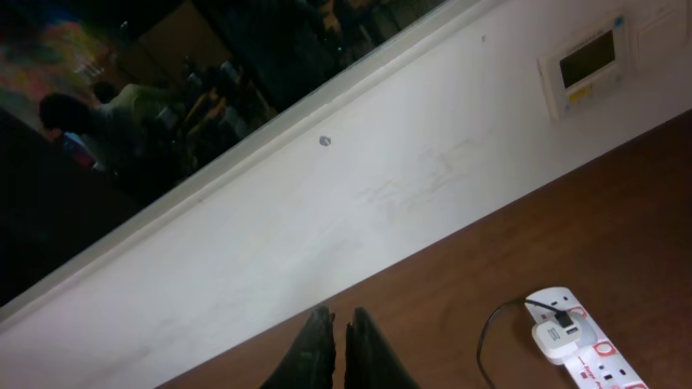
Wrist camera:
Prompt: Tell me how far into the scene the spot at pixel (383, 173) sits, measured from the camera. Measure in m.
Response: 0.62 m

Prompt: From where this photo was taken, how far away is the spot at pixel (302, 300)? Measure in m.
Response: 0.78 m

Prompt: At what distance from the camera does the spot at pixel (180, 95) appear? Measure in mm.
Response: 2514 mm

